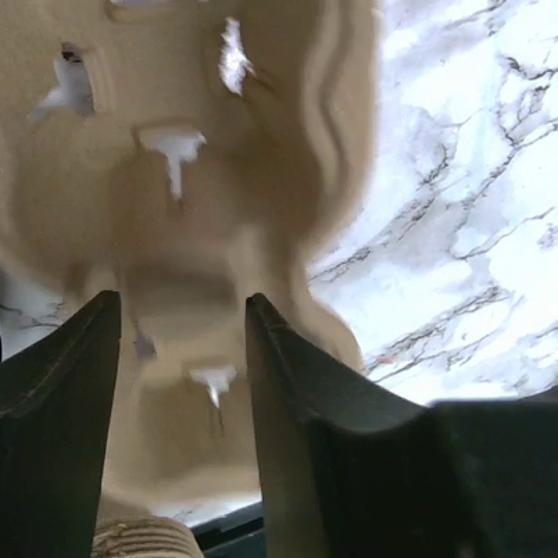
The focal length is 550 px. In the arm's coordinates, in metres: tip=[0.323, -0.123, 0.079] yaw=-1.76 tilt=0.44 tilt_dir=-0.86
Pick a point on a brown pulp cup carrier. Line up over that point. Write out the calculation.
Brown pulp cup carrier: pixel (115, 232)
Where the gripper would land: (181, 300)
Gap right in the picture ≈ -0.014 m
Gap up in the picture ≈ 0.014 m
Picture right, in the arm's axes = (cos(yaw), sin(yaw)) = (cos(-1.76), sin(-1.76)) = (-0.188, -0.982)
Picture up, in the arm's axes = (-sin(yaw), cos(yaw)) = (0.982, -0.188)
Move = gap right × picture right + gap up × picture up = -0.014 × (-0.188, -0.982) + 0.014 × (0.982, -0.188) = (0.016, 0.011) m
New position = tip + move = (0.323, -0.123) + (0.016, 0.011) = (0.339, -0.112) m
Length of the move = √(0.016² + 0.011²) = 0.019 m
Lined up before the move (within 0.02 m)? 0.019 < 0.02, so yes
